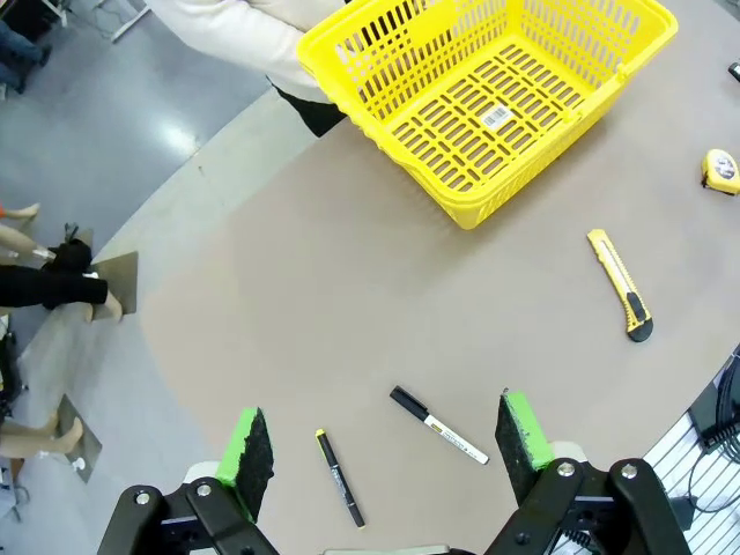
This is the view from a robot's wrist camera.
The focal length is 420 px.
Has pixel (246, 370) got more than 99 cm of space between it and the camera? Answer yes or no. no
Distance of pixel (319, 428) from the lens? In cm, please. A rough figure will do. Looks like 49 cm.
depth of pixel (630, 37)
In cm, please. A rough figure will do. About 35 cm from the camera.
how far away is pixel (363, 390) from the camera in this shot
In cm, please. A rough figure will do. Maybe 48 cm.
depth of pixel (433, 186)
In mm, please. I'd say 312 mm.
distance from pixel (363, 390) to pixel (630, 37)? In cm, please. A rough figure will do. Close to 53 cm.
